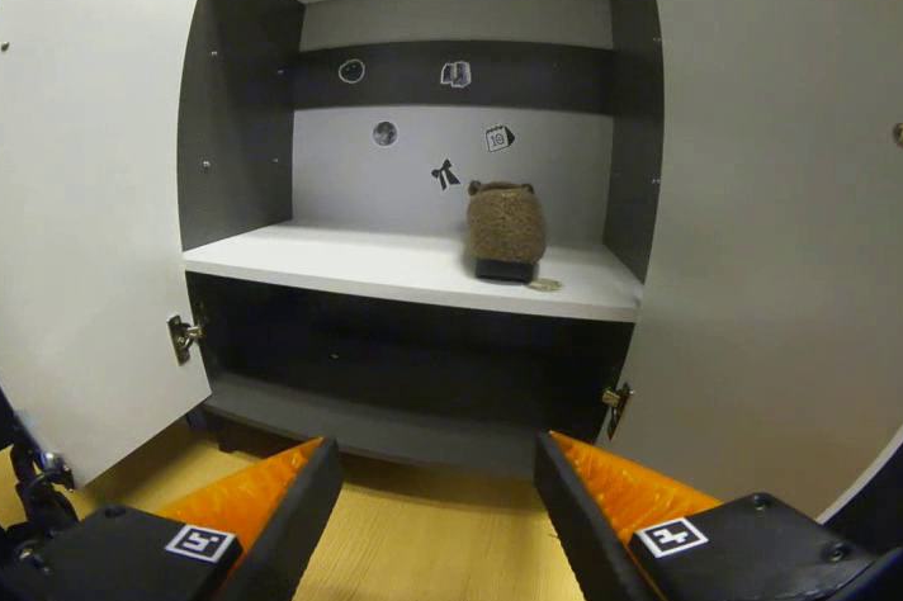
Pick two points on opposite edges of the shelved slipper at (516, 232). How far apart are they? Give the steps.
Real size ≈ 7.1 cm
Edges: (464, 229), (545, 235)
Size in the image = √((545 - 464)² + (235 - 229)²) = 81 px
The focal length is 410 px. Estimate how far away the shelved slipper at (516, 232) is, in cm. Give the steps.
Distance from the camera = focal length · real size / size in the image = 410 · 7.1 / 81 = 35.9 cm
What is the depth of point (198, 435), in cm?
49.1
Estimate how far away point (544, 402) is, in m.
0.459
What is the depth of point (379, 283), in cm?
34.4
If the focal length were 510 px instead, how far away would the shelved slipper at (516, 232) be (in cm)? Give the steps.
Distance from the camera = focal length · real size / size in the image = 510 · 7.1 / 81 = 44.7 cm
